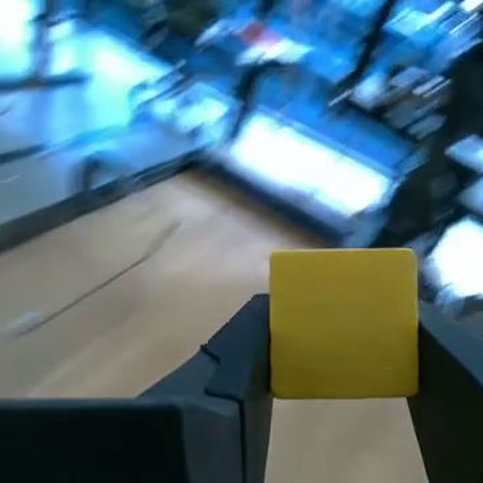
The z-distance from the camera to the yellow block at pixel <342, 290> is three inches.
